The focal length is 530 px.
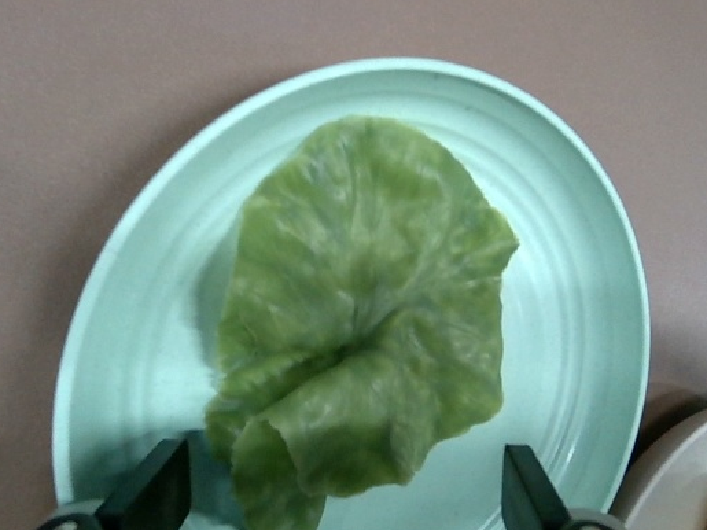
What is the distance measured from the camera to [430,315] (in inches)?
6.61

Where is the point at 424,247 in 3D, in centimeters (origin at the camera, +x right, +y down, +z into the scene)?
(2.2, -0.5, 16.5)

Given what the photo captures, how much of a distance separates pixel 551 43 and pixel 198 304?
160 millimetres

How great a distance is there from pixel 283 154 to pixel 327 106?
0.018 metres

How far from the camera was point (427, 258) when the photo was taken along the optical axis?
0.166m

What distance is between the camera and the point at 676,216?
0.237 m

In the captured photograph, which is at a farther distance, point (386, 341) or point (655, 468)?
point (655, 468)

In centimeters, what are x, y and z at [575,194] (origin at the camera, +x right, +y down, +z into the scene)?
(7.9, -2.5, 18.4)

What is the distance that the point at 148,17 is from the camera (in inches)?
5.58

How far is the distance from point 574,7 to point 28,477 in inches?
9.34

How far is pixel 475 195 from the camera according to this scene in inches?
6.85

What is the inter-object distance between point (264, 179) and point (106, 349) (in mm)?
58

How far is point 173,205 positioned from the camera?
0.130 metres

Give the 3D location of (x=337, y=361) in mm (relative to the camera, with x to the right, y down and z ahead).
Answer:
(-5, 28, 156)

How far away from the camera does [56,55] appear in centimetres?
13.4

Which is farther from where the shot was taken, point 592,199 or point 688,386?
point 688,386

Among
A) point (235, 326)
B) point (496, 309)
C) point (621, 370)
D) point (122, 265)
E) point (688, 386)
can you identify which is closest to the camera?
point (122, 265)

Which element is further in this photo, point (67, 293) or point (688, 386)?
point (688, 386)

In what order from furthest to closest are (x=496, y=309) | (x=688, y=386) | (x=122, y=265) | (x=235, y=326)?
1. (x=688, y=386)
2. (x=496, y=309)
3. (x=235, y=326)
4. (x=122, y=265)

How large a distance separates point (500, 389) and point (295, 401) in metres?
0.076

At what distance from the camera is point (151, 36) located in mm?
142

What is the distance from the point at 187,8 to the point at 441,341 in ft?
0.396

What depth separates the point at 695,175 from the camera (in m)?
0.240
